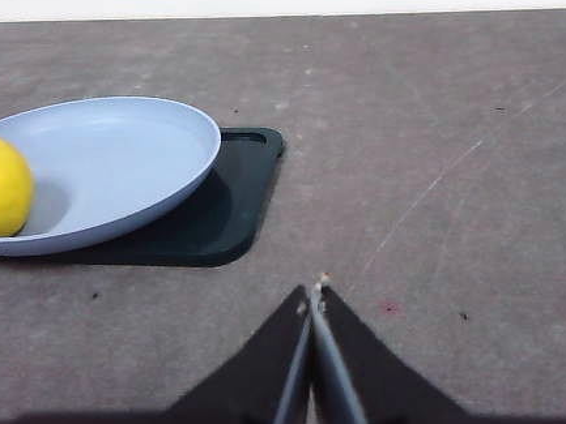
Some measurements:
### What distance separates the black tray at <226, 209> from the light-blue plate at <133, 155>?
About 10.3 cm, straight-line.

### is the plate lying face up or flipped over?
It's face up.

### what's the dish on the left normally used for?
It's normally used for holding or serving food.

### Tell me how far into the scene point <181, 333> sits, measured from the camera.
It's about 30.4 cm away.

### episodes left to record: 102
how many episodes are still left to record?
102 episodes

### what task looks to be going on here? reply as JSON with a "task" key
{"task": "placing a yellow round object on a plate, or picking it up from there"}

